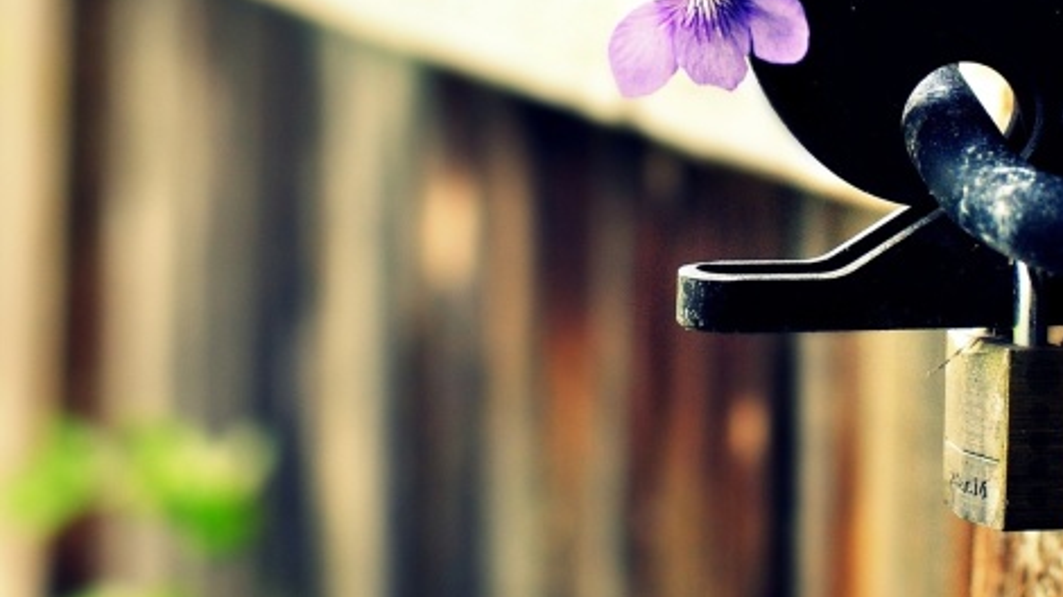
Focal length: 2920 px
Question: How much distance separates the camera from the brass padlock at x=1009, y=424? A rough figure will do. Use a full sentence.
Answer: The brass padlock at x=1009, y=424 is at a depth of 0.38 m.

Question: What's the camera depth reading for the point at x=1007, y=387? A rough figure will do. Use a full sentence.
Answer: Seen from the camera, the point at x=1007, y=387 lies at a depth of 0.38 m.

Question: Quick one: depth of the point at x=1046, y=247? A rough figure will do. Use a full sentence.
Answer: Looking through the camera, the point at x=1046, y=247 is about 0.36 m away.

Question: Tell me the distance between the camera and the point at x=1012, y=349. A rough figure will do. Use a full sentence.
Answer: Measured from the camera, the point at x=1012, y=349 is 0.38 m away.

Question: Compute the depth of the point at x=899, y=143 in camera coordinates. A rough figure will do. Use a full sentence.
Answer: The photo places the point at x=899, y=143 at a depth of 0.38 m.

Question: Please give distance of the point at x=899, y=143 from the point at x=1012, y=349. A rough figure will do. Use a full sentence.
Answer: Going straight from the point at x=899, y=143 to the point at x=1012, y=349 covers 0.03 m.

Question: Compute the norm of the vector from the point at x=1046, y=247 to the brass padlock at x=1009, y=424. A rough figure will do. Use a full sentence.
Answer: The vector from the point at x=1046, y=247 to the brass padlock at x=1009, y=424 has a length of 0.03 m.

